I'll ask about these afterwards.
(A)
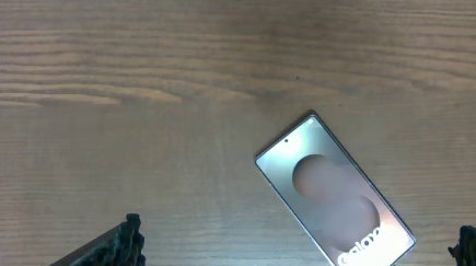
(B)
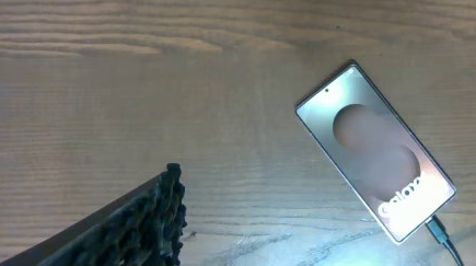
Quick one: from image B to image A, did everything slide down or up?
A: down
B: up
A
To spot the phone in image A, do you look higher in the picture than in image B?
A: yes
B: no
B
